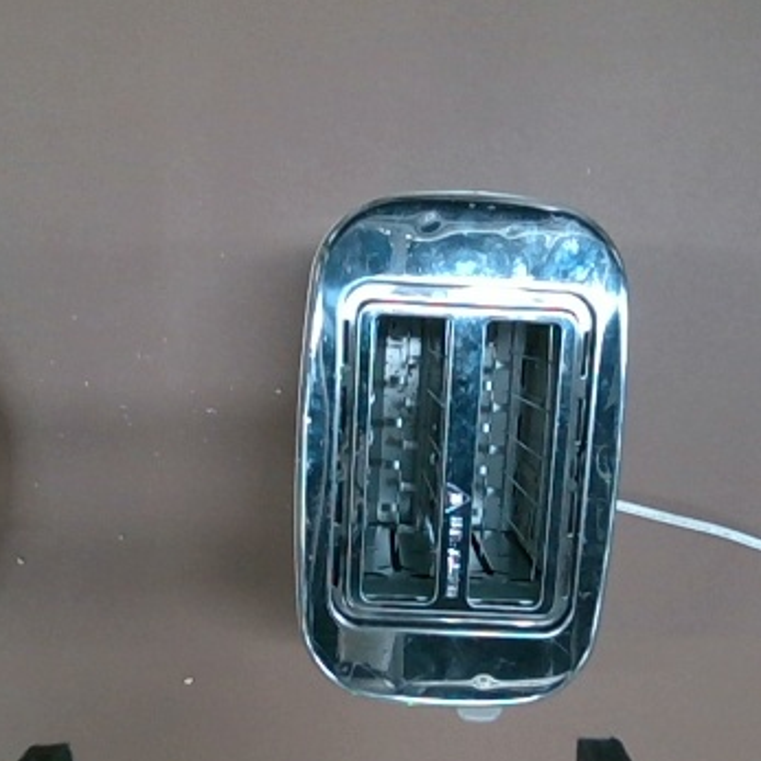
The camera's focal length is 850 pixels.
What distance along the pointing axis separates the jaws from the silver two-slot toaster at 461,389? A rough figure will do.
Around 0.25 m to go.

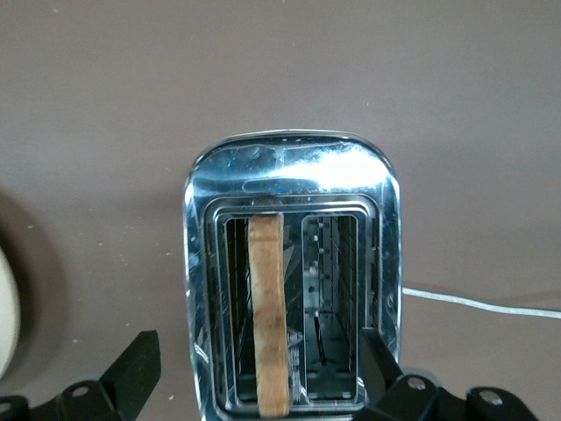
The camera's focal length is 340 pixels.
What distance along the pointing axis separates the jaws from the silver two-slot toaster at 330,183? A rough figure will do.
Around 0.07 m to go.

